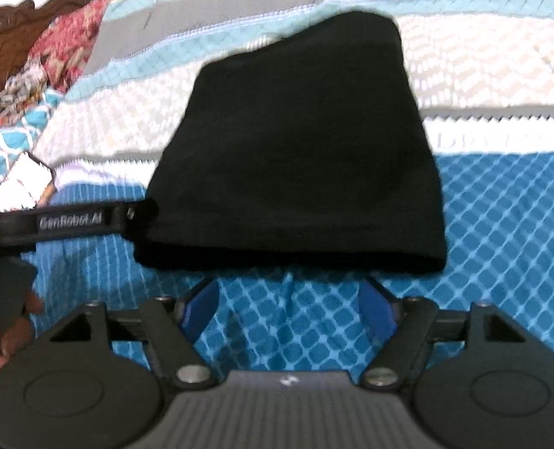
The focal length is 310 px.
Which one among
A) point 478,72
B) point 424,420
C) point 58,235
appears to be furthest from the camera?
point 478,72

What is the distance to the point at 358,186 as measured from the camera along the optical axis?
0.559ft

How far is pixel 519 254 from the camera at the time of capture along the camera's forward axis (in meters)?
0.139

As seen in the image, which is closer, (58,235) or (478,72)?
(58,235)

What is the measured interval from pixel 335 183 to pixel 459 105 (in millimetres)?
155

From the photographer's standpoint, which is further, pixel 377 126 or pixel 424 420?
pixel 377 126

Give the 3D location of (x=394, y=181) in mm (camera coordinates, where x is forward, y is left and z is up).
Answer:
(167, -65, 23)

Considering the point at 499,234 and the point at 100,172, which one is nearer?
the point at 499,234

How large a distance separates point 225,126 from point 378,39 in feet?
0.438

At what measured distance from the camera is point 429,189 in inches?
6.39

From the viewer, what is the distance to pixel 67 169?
40.6 centimetres

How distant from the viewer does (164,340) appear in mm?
72

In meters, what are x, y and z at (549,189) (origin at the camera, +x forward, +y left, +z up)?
(0.151, -0.177, 0.020)

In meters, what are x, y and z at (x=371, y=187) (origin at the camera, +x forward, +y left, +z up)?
(0.169, -0.052, 0.020)

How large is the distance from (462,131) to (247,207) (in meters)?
0.172

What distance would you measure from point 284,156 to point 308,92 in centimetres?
5.1

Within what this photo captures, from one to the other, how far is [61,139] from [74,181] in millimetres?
250

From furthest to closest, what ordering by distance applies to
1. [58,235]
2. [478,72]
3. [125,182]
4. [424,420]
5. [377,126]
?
[125,182], [478,72], [377,126], [58,235], [424,420]

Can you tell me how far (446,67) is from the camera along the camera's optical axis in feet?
0.877

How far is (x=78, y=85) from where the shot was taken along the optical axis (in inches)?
27.10

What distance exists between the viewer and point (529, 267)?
0.134 metres

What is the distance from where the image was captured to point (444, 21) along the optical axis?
13.38 inches

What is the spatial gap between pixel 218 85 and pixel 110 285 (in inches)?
7.70
